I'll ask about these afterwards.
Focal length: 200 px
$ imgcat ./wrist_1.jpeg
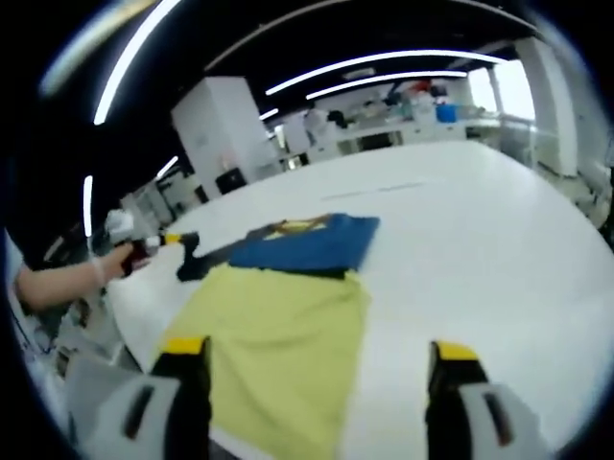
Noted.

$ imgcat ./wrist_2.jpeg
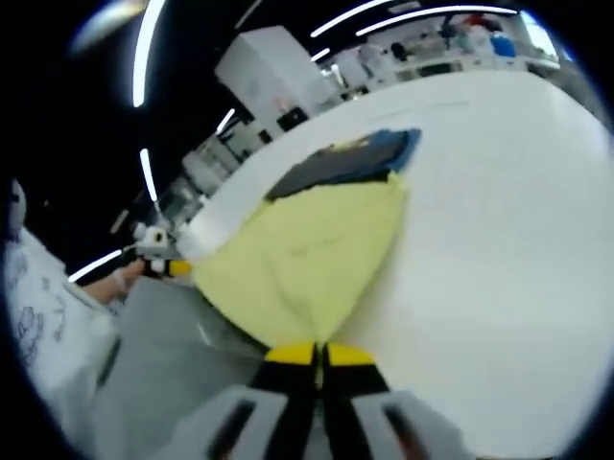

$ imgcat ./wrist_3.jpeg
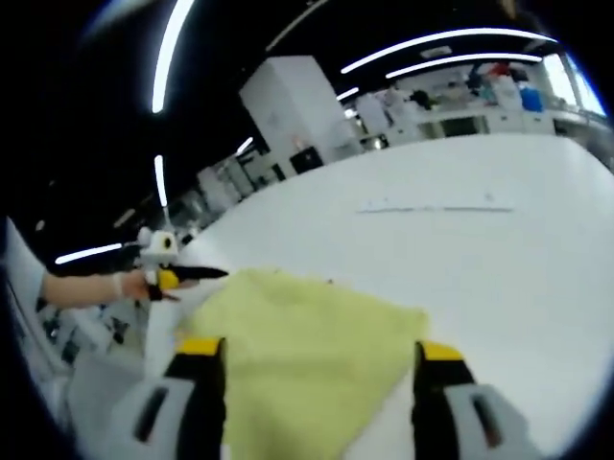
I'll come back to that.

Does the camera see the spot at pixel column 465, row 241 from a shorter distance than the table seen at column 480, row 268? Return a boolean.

False

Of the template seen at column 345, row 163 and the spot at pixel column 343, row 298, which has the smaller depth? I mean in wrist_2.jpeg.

Closer: the spot at pixel column 343, row 298

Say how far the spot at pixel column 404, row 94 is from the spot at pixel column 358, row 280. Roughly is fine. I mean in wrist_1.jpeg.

They're about 6726 mm apart.

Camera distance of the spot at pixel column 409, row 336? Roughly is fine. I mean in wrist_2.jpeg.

126 mm from the camera.

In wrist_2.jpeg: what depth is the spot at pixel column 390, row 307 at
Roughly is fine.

150 mm.

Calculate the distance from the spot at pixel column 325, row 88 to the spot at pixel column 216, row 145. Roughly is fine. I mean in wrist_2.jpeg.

Around 4317 mm.

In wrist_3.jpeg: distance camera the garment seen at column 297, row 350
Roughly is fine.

Depth: 184 mm.

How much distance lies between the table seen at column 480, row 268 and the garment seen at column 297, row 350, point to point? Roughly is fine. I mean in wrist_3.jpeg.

Just about 206 mm.

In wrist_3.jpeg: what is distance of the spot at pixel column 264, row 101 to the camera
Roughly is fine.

Around 2383 mm.

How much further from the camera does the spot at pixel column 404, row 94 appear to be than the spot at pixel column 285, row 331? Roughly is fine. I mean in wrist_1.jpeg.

Estimated 4110 mm.

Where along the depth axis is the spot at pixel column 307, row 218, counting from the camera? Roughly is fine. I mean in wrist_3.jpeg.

Maybe 511 mm.

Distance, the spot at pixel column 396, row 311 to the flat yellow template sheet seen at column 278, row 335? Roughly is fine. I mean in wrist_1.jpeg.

I get 141 mm.

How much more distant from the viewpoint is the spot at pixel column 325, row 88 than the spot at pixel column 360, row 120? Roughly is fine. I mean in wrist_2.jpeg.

1527 mm, approximately.

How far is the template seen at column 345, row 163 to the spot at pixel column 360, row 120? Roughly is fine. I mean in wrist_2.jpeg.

Roughly 344 mm.

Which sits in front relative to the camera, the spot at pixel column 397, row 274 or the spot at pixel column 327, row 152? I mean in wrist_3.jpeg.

The spot at pixel column 397, row 274 is closer.

